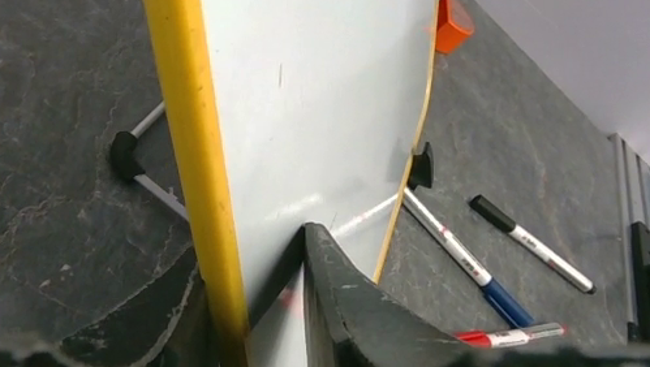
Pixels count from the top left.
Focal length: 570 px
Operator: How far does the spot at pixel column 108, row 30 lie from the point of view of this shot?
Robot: 300 mm
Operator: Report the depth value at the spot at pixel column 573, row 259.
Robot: 519 mm
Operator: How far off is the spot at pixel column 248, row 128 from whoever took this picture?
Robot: 94 mm
